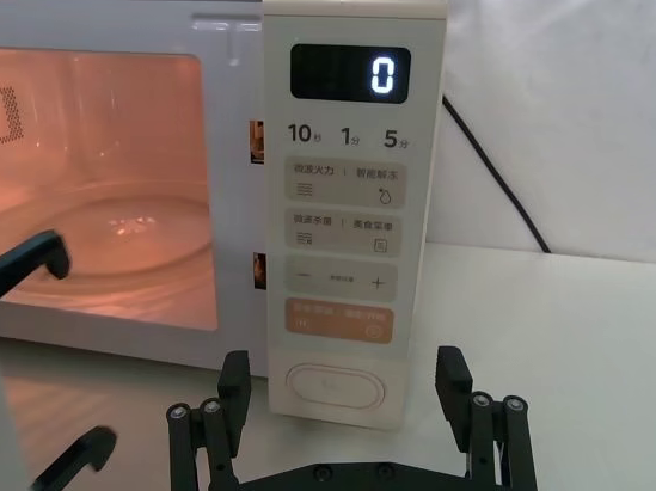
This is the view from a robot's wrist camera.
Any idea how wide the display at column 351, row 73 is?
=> 2.3 centimeters.
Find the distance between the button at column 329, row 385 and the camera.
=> 26.9 centimeters.
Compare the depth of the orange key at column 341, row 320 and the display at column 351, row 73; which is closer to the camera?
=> The display.
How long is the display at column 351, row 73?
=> 5.1 centimeters.
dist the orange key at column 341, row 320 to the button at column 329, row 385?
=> 4.6 centimeters.
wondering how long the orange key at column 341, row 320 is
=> 5.7 centimeters.
